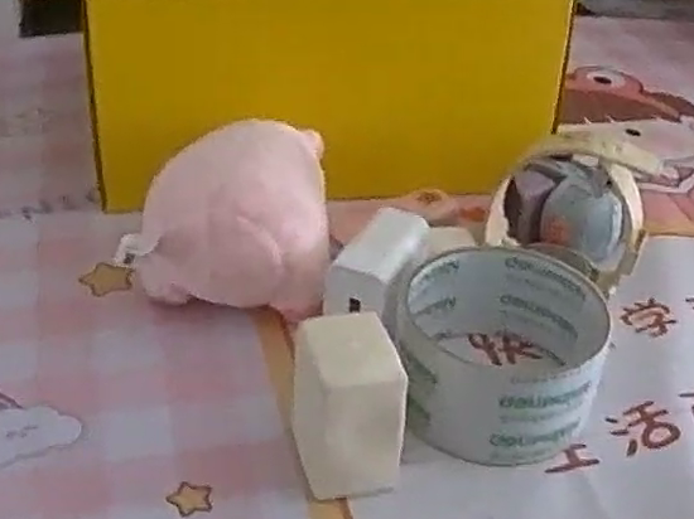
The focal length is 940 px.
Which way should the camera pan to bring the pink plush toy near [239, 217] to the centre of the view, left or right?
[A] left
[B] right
A

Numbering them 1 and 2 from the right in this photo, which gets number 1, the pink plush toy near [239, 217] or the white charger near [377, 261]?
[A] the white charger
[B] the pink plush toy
A

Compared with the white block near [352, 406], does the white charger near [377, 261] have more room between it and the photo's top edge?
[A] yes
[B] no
B

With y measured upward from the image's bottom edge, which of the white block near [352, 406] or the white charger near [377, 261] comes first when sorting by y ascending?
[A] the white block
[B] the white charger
A

